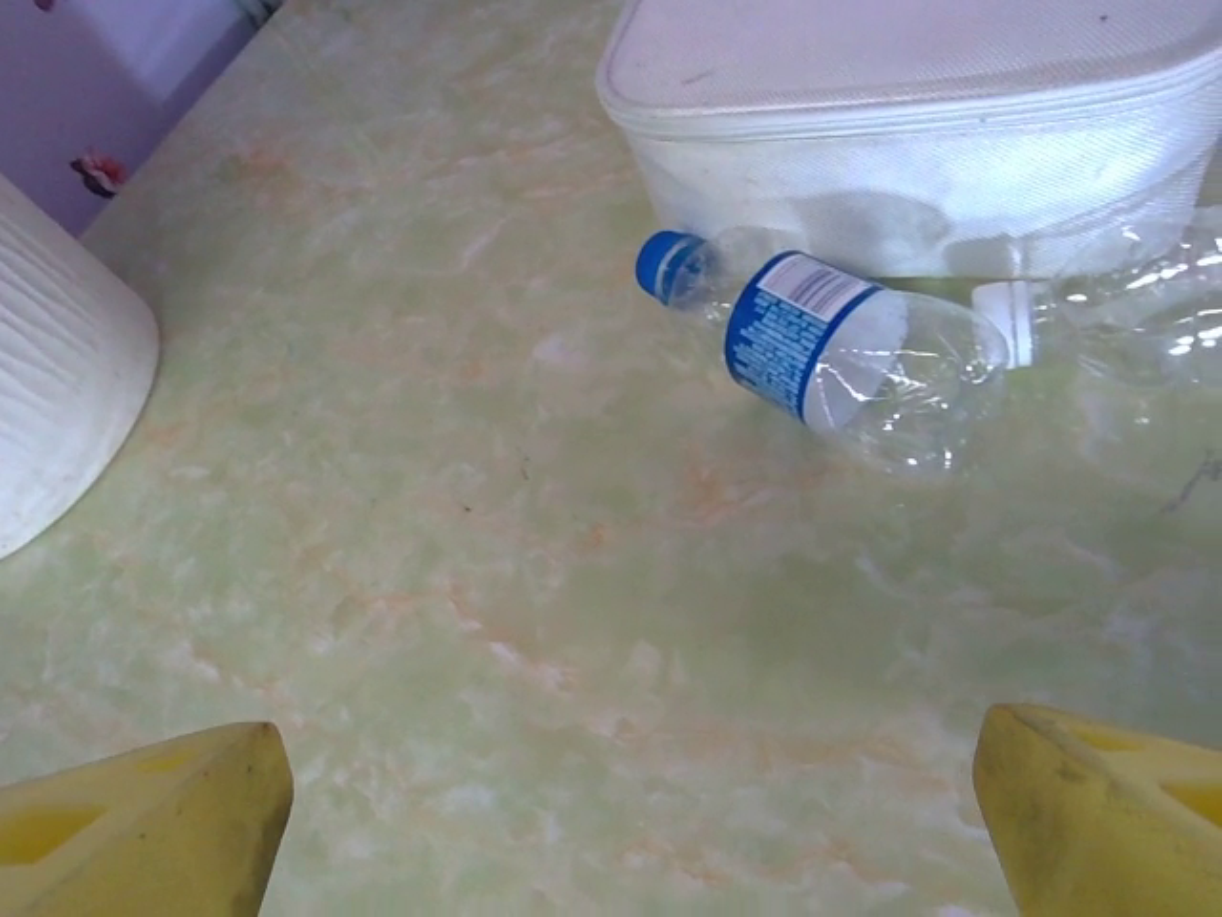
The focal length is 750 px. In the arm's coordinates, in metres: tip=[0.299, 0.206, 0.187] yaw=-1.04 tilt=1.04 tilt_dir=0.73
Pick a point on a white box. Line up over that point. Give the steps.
White box: pixel (917, 115)
Spot straight below the gripper: (809, 856)
Offset right in the picture ~ 0.080 m
Offset up in the picture ~ 0.208 m
Picture right, in the arm's axes = (cos(yaw), sin(yaw)) = (cos(-1.04), sin(-1.04)) = (0.506, -0.862)
Picture up, in the arm's axes = (-sin(yaw), cos(yaw)) = (0.862, 0.506)
Move = offset right * picture right + offset up * picture up = 0.080 * (0.506, -0.862) + 0.208 * (0.862, 0.506) = (0.220, 0.036) m
Target = tip + move = (0.299, 0.206) + (0.220, 0.036) = (0.519, 0.242) m
Distance to move = sqrt(0.220**2 + 0.036**2) = 0.223 m
Lined up before the move (within 0.02 m)? 0.223 >= 0.02, so no
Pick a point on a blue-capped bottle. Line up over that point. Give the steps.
Blue-capped bottle: pixel (831, 352)
Spot straight below the gripper: (809, 856)
Offset right in the picture ~ 0.037 m
Offset up in the picture ~ 0.146 m
Picture right, in the arm's axes = (cos(yaw), sin(yaw)) = (cos(-1.04), sin(-1.04)) = (0.506, -0.862)
Picture up, in the arm's axes = (-sin(yaw), cos(yaw)) = (0.862, 0.506)
Move = offset right * picture right + offset up * picture up = 0.037 * (0.506, -0.862) + 0.146 * (0.862, 0.506) = (0.145, 0.042) m
Target = tip + move = (0.299, 0.206) + (0.145, 0.042) = (0.444, 0.248) m
Distance to move = sqrt(0.145**2 + 0.042**2) = 0.151 m
Lined up before the move (within 0.02 m)? 0.151 >= 0.02, so no
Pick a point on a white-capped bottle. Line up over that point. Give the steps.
White-capped bottle: pixel (1127, 325)
Spot straight below the gripper: (809, 856)
Offset right in the picture ~ 0.146 m
Offset up in the picture ~ 0.170 m
Picture right, in the arm's axes = (cos(yaw), sin(yaw)) = (cos(-1.04), sin(-1.04)) = (0.506, -0.862)
Picture up, in the arm's axes = (-sin(yaw), cos(yaw)) = (0.862, 0.506)
Move = offset right * picture right + offset up * picture up = 0.146 * (0.506, -0.862) + 0.170 * (0.862, 0.506) = (0.220, -0.040) m
Target = tip + move = (0.299, 0.206) + (0.220, -0.040) = (0.519, 0.166) m
Distance to move = sqrt(0.220**2 + (-0.040)**2) = 0.224 m
Lined up before the move (within 0.02 m)? 0.224 >= 0.02, so no
